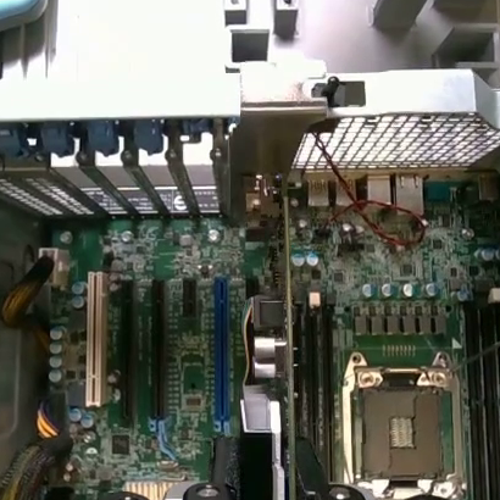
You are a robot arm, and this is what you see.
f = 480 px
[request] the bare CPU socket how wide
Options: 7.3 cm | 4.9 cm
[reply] 4.9 cm
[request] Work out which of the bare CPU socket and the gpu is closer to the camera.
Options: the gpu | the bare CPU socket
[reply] the gpu
